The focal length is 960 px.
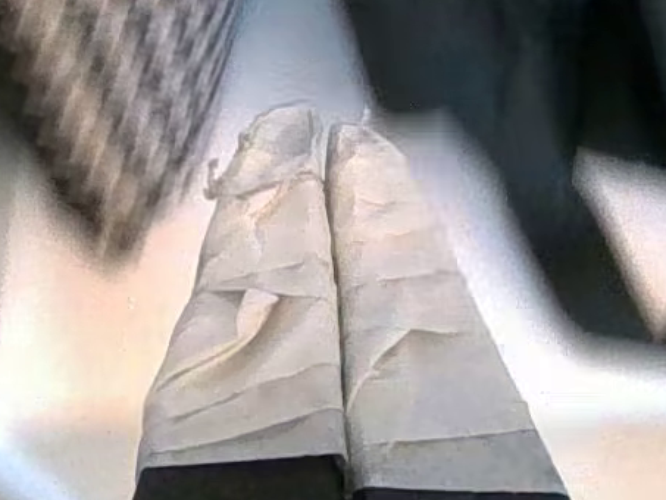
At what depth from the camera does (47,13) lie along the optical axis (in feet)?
1.022

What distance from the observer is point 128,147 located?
39.1 centimetres

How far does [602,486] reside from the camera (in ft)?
2.867

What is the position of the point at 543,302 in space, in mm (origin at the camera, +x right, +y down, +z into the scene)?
(90, 22, 435)

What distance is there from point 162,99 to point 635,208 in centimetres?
22.3

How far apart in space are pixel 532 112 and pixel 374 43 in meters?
0.079

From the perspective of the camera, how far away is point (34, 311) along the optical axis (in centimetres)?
43.1

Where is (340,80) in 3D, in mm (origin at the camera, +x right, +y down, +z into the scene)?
(3, -89, 497)

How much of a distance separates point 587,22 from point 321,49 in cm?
14.5

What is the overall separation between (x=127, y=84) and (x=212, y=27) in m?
0.058

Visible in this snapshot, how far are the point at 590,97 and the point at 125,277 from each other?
22.5 centimetres

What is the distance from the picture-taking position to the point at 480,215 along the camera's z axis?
1.493ft

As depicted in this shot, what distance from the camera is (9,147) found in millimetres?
417

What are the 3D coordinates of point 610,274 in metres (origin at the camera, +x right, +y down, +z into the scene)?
(0.121, 0.010, 0.441)

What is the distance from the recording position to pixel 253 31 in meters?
0.514

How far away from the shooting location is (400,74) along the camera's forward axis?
403 millimetres

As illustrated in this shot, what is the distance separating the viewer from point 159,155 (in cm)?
41.2

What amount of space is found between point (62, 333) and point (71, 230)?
0.051 m
